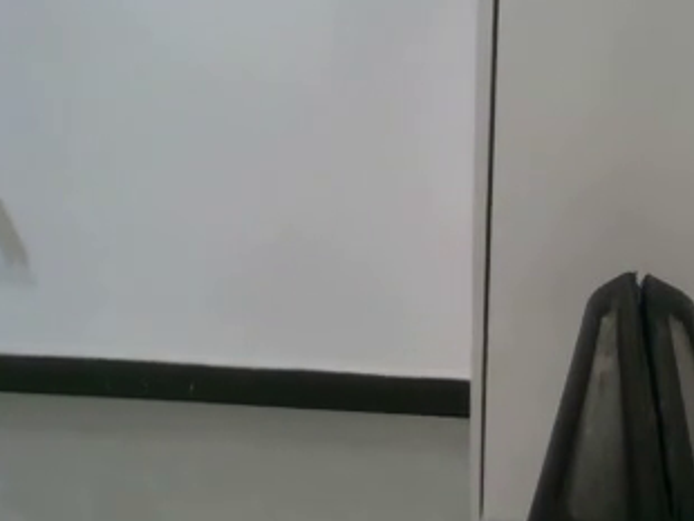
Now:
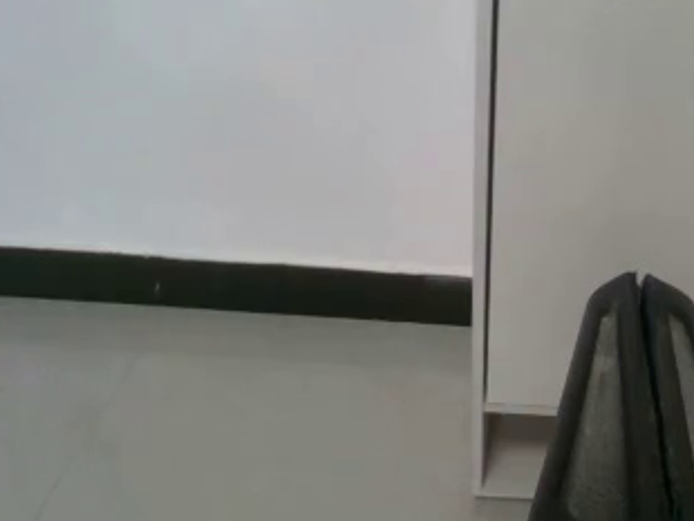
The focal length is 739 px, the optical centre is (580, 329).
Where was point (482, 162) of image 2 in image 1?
[479, 365]
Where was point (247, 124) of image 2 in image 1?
[276, 262]
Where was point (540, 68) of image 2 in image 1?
[525, 305]
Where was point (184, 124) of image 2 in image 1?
[221, 262]
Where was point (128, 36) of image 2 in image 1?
[176, 197]
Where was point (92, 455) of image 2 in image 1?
out of view
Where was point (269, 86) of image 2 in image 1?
[296, 234]
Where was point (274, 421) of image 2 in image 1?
[299, 514]
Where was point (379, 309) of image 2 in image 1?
[388, 405]
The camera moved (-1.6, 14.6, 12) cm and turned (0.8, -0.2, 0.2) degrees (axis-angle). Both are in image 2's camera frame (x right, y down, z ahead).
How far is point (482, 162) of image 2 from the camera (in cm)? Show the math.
Match in image 1: (479, 365)
Lens distortion: small
Corrected for the turn = (479, 365) rotated by (-0.8, 0.2, -0.2) degrees = (482, 376)
Disparity in y = 376 - 162 = 214 px
Pixels from centre = 376 - 329 = 47 px
Depth = (focal length * move down - pixels from centre * move ahead) / disparity = (739 * 14.6 - 47 * 12) / 214 = (10789.4 - 564) / 214 = 10225.4 / 214 = 47.8 cm
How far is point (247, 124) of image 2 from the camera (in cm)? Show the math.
Match in image 1: (276, 262)
Lens distortion: small
Corrected for the turn = (276, 262) rotated by (-0.8, 0.2, -0.2) degrees = (279, 274)
Disparity in y = 274 - 124 = 150 px
Pixels from centre = 274 - 329 = -55 px
Depth = (focal length * move down - pixels from centre * move ahead) / disparity = (739 * 14.6 - (-55) * 12) / 150 = (10789.4 - (-660)) / 150 = 11449.4 / 150 = 76.3 cm
